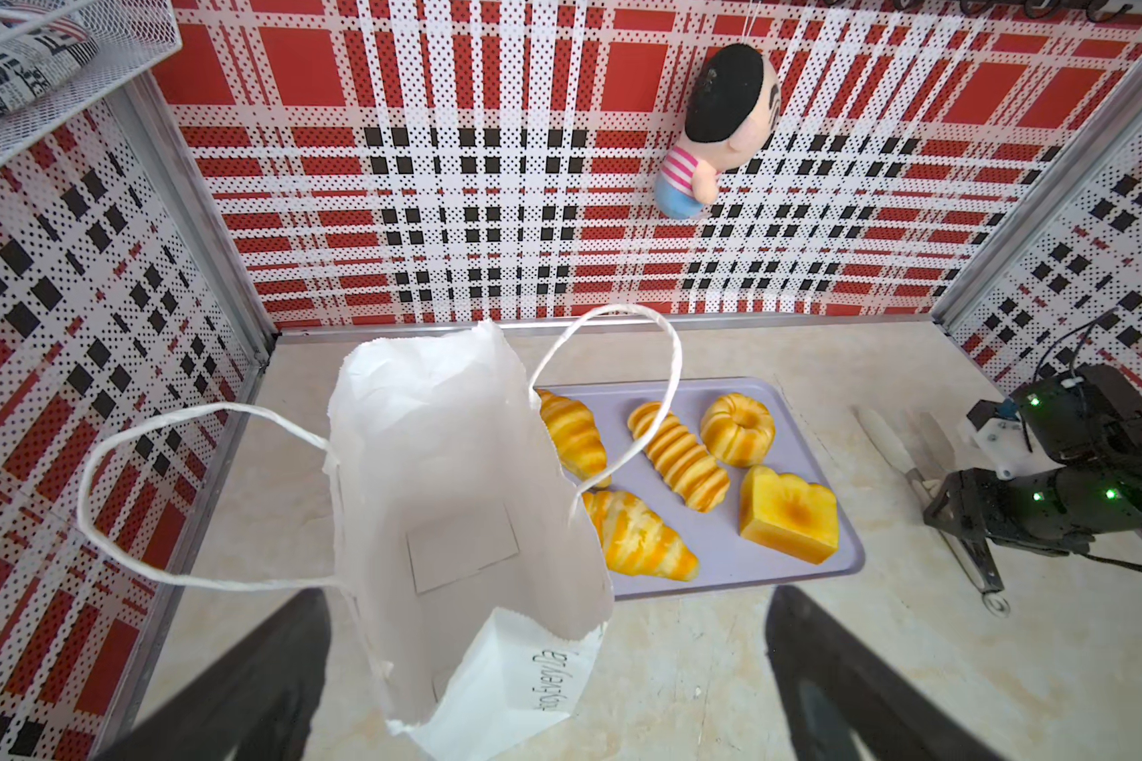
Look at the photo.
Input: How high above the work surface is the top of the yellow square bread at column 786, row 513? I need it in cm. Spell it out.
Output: five centimetres
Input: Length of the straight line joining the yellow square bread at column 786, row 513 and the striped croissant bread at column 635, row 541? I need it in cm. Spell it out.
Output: seventeen centimetres
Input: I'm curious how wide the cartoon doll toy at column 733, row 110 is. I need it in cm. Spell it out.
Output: eight centimetres
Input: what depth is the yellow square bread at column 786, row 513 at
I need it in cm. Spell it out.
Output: forty-nine centimetres
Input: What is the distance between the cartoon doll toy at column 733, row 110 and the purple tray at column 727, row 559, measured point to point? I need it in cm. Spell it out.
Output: forty-four centimetres
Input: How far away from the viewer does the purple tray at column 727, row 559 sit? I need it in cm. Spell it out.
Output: fifty centimetres
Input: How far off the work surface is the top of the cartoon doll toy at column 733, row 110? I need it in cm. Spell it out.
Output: thirty-eight centimetres
